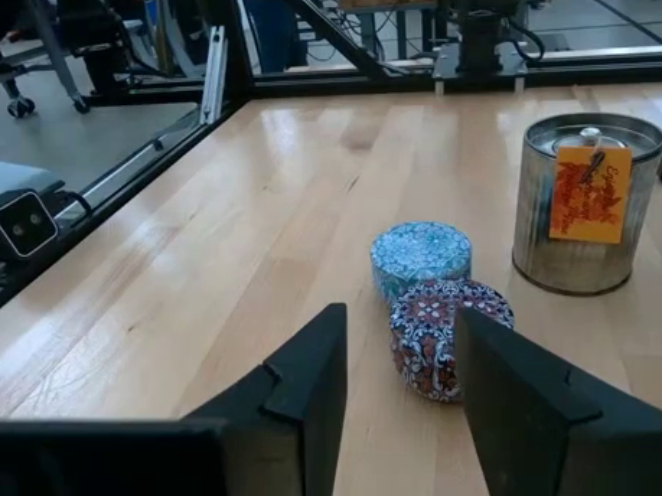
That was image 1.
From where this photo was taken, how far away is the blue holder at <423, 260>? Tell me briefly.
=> 27.3cm or so.
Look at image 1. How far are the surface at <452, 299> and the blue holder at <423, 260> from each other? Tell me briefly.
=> roughly 4.2cm
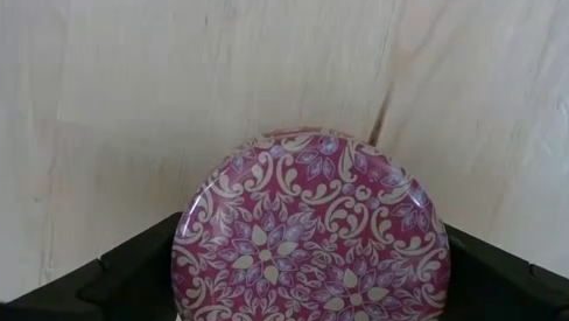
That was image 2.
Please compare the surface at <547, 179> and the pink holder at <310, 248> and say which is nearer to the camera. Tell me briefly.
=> Going with the pink holder at <310, 248>.
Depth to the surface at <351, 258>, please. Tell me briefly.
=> It's about 8.2cm away.
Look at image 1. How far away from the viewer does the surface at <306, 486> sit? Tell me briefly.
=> About 6.5cm from the camera.
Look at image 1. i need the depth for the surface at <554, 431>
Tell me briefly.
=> Somewhere near 6.0cm.
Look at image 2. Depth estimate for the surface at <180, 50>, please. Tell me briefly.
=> Somewhere near 11.3cm.
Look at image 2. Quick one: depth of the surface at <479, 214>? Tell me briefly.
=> Looks like 12.3cm.
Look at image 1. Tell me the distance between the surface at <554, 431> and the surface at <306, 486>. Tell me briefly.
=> Around 3.4cm, point to point.
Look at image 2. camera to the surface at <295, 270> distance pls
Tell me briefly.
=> It's about 8.2cm away.
